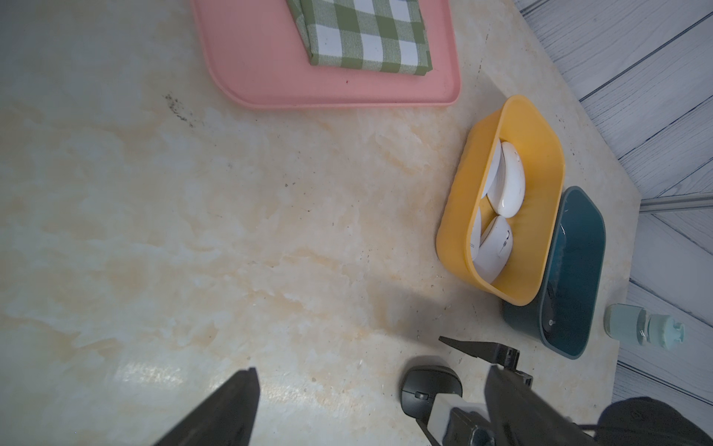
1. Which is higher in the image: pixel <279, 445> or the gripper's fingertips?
the gripper's fingertips
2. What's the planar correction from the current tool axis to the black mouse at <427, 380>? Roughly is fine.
right 0.08 m, then down 0.20 m
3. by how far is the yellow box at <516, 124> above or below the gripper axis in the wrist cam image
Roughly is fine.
up 0.06 m
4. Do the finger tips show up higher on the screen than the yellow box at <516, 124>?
no
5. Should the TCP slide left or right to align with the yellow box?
right
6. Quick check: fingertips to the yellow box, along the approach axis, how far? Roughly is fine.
0.31 m
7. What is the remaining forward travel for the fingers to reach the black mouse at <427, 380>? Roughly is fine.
0.14 m
